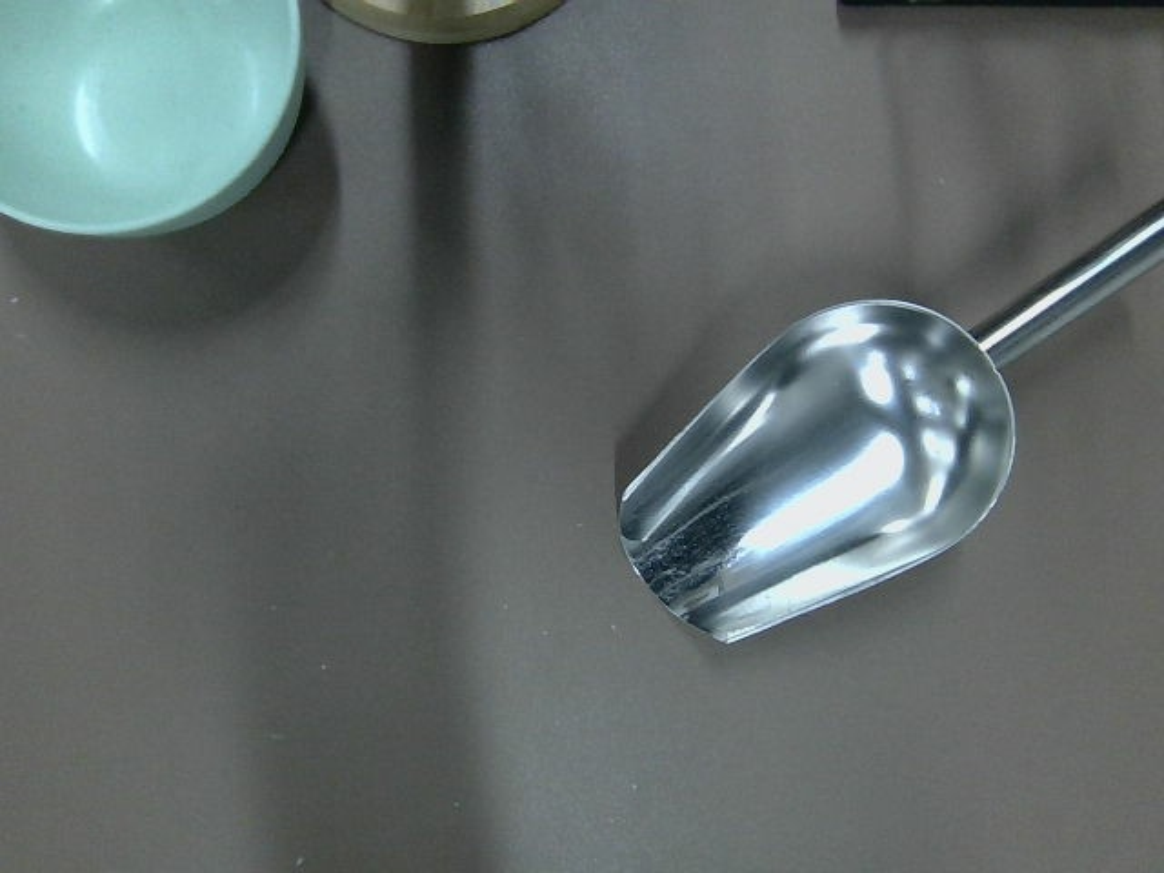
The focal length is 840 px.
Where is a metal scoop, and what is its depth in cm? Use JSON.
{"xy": [817, 473], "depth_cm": 31.8}
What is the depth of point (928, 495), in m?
0.31
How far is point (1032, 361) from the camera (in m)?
0.34
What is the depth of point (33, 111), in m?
0.31
